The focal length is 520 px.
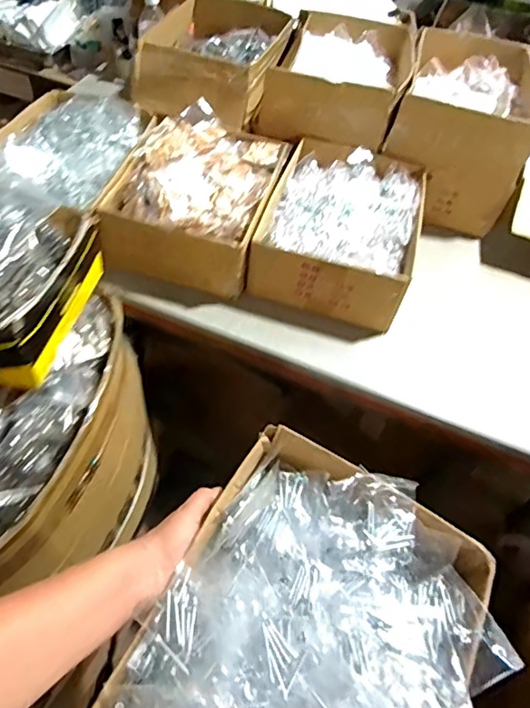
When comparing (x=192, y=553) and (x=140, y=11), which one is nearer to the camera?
(x=192, y=553)

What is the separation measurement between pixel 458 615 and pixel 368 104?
2.446 ft

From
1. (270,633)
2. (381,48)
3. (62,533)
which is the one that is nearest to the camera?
(270,633)

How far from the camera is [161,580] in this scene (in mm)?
493

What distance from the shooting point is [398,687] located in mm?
472

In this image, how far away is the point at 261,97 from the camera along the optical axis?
36.75 inches

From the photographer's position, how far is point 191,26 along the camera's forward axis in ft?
3.566

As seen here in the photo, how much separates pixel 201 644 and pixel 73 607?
11.3 cm

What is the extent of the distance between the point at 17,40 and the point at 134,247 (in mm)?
972

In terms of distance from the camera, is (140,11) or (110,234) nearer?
(110,234)

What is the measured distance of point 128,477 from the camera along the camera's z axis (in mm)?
819

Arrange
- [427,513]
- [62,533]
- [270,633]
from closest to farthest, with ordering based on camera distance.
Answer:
1. [270,633]
2. [427,513]
3. [62,533]

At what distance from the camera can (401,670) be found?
0.478 metres

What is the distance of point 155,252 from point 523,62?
2.790ft

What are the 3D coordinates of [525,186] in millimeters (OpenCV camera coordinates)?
(476, -314, 970)

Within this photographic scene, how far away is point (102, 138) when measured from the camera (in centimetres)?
85.6

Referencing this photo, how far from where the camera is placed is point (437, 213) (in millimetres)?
1013

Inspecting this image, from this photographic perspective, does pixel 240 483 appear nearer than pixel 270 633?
No

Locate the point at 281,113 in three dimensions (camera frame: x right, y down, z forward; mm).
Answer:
(32, -461, 938)

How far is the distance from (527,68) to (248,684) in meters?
1.122

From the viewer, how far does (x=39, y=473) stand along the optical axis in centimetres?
60.7

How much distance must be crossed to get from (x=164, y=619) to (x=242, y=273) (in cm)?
48.7

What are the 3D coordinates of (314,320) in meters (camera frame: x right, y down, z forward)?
(0.079, -0.061, 0.864)
